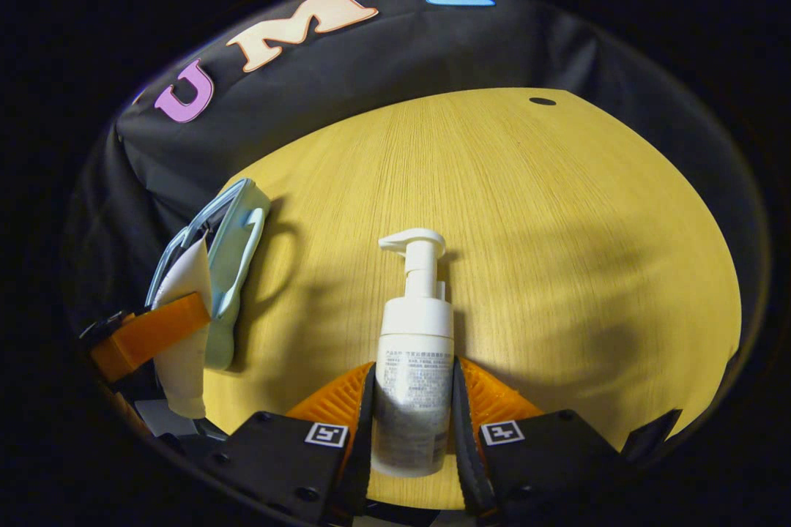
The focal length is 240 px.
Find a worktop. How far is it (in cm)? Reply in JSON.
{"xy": [546, 219], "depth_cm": 18.7}
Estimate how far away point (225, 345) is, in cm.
20.2
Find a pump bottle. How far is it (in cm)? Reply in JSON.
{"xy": [412, 366], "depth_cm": 11.4}
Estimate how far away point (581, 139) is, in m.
0.222
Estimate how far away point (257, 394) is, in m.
0.188
